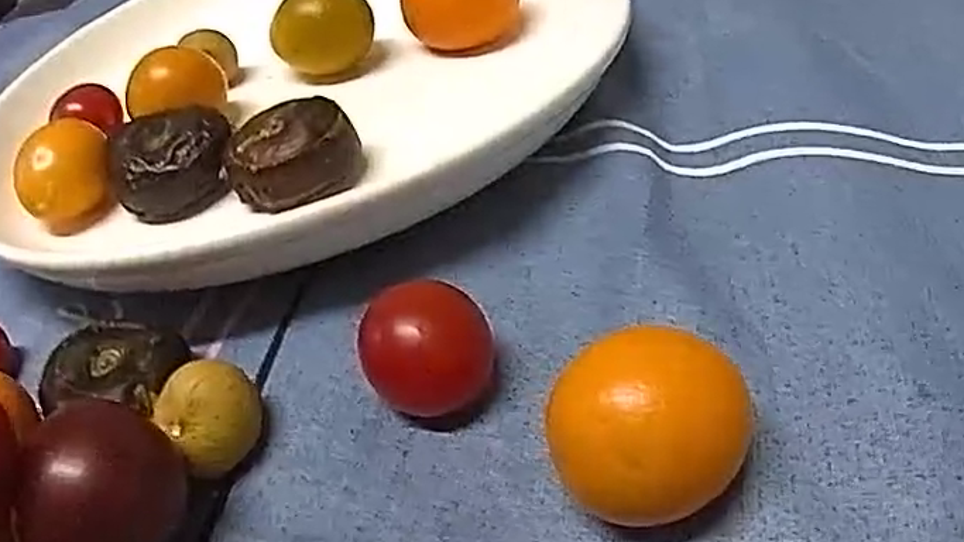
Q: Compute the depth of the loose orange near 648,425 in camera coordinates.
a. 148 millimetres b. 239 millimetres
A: a.
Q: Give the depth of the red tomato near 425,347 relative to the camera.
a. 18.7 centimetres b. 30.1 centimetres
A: a.
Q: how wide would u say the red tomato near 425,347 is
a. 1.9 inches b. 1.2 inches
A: b.
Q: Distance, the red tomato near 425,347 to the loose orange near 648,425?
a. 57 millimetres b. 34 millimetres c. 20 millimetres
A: a.
